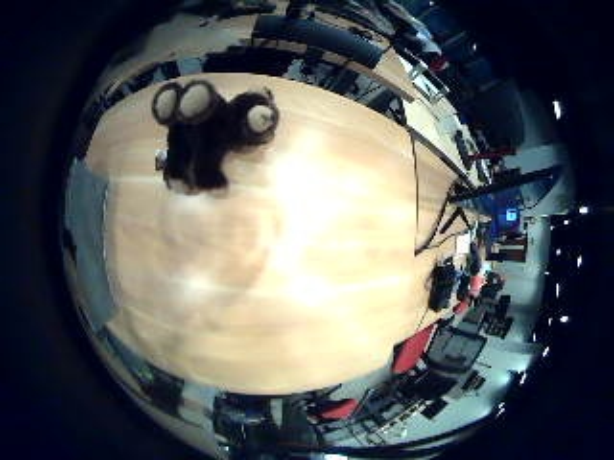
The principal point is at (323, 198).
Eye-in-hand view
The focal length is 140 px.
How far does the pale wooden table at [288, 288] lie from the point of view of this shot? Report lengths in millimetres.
Maybe 220 millimetres.
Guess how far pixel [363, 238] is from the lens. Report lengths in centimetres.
Pixel [363, 238] sits about 27.6 centimetres away.
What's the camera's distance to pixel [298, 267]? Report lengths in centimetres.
It's about 22.9 centimetres away.
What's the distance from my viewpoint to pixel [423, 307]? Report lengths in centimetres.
The camera is 40.5 centimetres from pixel [423, 307].
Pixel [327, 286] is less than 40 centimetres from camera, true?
Yes.
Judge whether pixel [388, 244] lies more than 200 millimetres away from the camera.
Yes.
